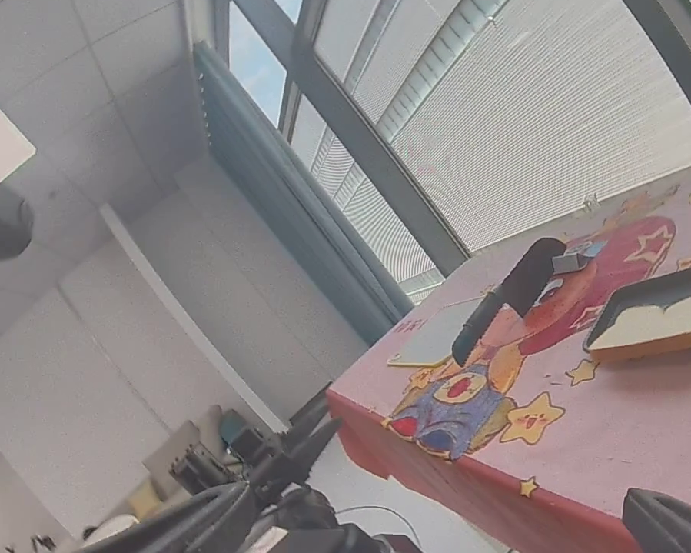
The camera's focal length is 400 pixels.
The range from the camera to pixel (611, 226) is 2 feet.
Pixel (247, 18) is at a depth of 6 feet.
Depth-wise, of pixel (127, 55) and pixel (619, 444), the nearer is pixel (619, 444).
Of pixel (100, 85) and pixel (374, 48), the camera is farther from pixel (100, 85).
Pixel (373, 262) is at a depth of 8 feet.
